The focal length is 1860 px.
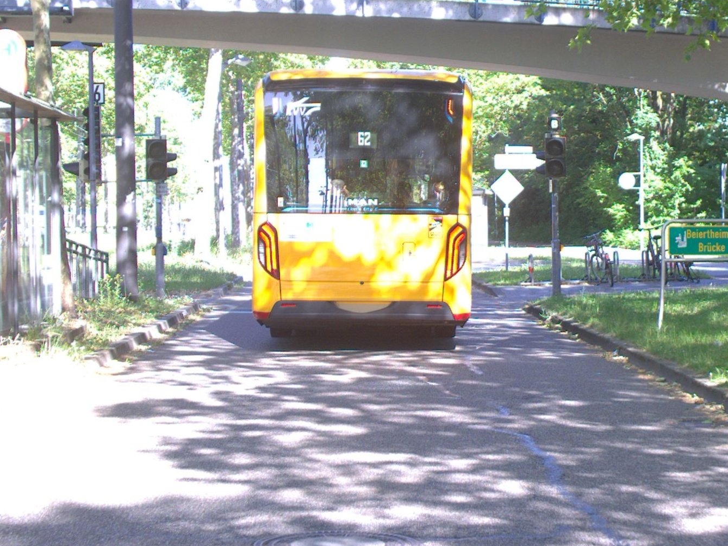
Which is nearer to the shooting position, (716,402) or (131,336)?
(716,402)

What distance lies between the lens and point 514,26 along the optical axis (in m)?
36.1

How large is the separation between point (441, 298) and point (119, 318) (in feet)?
15.4

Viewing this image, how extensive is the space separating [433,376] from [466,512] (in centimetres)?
818

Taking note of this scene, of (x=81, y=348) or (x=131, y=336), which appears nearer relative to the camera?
(x=81, y=348)

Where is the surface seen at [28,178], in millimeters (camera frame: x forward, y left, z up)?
(18401, 3299, 927)

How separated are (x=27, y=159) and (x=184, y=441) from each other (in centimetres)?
633

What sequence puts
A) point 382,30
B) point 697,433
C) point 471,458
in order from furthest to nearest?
point 382,30 → point 697,433 → point 471,458

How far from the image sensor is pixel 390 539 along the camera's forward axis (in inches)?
353

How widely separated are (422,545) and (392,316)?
12.3 m

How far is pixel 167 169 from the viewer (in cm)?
3421

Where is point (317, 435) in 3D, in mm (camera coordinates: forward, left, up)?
(13158, 329, -1139)

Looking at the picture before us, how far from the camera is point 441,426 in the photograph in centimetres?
1372

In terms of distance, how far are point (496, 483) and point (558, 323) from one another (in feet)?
52.0

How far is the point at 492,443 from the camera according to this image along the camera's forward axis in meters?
12.7

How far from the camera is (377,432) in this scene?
13.3m

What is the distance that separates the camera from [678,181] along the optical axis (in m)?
74.5

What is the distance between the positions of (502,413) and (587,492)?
4.06 meters

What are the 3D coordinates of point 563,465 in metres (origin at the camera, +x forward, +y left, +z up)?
(11.53, -1.24, -1.18)

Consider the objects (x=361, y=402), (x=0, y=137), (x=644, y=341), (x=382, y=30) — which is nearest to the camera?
(x=361, y=402)

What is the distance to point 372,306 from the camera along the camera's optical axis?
69.0 feet

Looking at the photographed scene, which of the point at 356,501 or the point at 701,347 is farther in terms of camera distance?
the point at 701,347

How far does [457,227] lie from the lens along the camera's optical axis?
20810 millimetres
